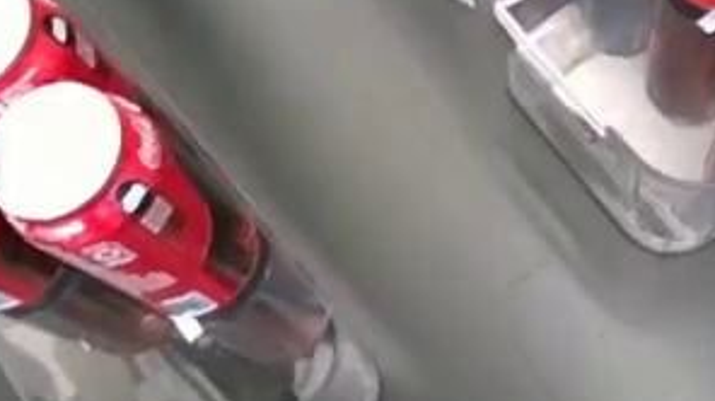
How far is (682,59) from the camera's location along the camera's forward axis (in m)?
0.396

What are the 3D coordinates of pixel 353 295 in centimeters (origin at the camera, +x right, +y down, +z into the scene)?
(-0.1, 4.8, 39.4)

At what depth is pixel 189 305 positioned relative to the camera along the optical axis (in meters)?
0.381

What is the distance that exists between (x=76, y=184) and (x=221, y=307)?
11.0cm

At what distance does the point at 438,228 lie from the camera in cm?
39.6

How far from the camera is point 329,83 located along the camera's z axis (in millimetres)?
449

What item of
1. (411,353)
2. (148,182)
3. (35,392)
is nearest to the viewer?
(148,182)

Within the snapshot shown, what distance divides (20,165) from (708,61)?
12.50 inches

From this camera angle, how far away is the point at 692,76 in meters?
0.391

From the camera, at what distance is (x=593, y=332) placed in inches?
13.92

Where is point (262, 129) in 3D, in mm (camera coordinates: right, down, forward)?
(-49, -37, 448)

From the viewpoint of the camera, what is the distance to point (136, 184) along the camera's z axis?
12.22 inches

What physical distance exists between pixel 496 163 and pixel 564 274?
0.228 feet

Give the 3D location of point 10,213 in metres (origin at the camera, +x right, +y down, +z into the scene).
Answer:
(-0.122, 0.006, 0.305)

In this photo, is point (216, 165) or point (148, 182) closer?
point (148, 182)

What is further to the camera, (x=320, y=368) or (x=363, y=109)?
(x=363, y=109)

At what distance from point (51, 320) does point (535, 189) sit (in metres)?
0.259

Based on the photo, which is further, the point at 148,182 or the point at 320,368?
the point at 320,368

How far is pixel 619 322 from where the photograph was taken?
352mm

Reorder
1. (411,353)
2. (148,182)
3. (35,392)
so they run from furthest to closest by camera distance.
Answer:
(35,392)
(411,353)
(148,182)

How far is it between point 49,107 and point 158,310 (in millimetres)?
113

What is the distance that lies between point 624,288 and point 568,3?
164 mm

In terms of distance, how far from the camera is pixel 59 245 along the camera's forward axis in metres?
0.313
